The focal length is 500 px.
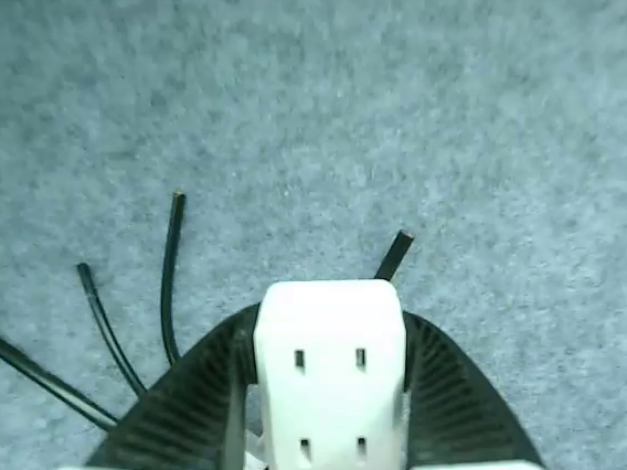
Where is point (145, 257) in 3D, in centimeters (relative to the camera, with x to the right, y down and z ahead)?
(-5.6, 0.8, 17.1)

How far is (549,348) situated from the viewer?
0.17 metres

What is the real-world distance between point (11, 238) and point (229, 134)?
0.266 ft

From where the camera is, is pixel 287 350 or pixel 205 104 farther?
pixel 205 104

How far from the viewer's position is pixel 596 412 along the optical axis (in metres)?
0.17

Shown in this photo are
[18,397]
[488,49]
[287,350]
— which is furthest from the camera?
[18,397]

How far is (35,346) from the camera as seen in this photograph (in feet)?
0.59

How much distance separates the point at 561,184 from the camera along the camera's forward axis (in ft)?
0.52

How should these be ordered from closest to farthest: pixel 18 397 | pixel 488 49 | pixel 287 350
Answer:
1. pixel 287 350
2. pixel 488 49
3. pixel 18 397

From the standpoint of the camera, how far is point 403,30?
15.1cm

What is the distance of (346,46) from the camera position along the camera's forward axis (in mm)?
153

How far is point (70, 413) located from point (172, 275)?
0.07 meters

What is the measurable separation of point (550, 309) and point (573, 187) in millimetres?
42

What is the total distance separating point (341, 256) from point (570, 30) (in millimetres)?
100

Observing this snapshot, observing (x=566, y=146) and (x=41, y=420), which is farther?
(x=41, y=420)

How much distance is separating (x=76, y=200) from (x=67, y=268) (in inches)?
0.94

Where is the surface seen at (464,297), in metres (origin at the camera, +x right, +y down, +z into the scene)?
(0.052, 0.021, 0.168)

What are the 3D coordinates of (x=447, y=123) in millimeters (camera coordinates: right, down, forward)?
(43, -36, 156)

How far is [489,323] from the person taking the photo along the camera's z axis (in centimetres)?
16.9

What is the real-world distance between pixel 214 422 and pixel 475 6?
0.14 m

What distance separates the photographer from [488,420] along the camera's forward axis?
8.5cm

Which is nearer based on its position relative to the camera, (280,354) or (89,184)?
(280,354)

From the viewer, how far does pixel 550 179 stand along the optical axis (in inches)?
6.22
